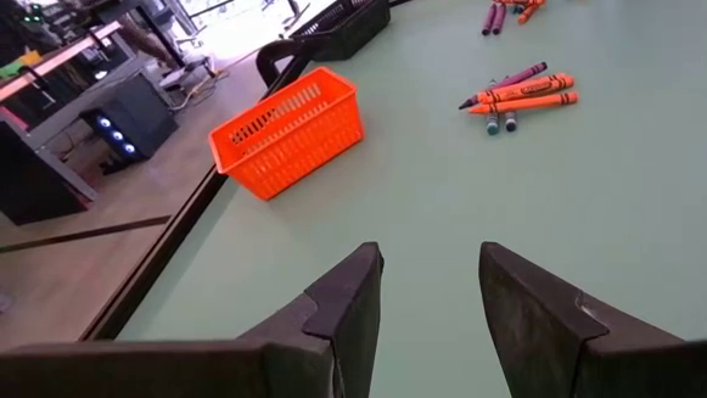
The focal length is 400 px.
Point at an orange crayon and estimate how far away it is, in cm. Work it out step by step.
Pixel: (533, 88)
Endpoints: (479, 100), (574, 79)
Apparent size = √((574 - 479)² + (100 - 79)²) = 97 px
Real size ≈ 8.8 cm
Distance = focal length · real size / apparent size = 400 · 8.8 / 97 = 36.3 cm
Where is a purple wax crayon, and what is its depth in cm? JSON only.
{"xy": [493, 9], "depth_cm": 52.7}
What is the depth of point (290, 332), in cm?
6.0
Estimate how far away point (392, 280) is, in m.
0.274
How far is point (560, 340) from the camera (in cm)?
6.4
